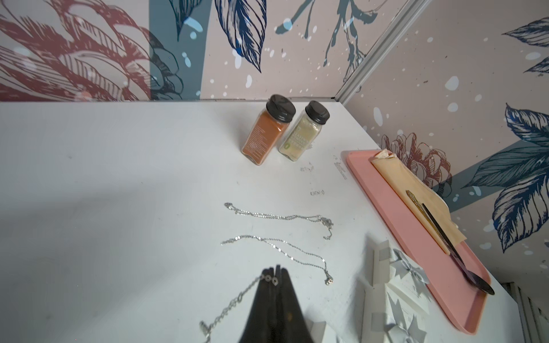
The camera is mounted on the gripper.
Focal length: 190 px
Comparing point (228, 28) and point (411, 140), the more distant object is point (411, 140).
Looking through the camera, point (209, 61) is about 352 millimetres away.
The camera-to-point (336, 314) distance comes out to 251 millimetres.
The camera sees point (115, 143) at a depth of 241 millimetres.
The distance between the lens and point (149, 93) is 327 millimetres.
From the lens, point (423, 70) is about 577 millimetres away.
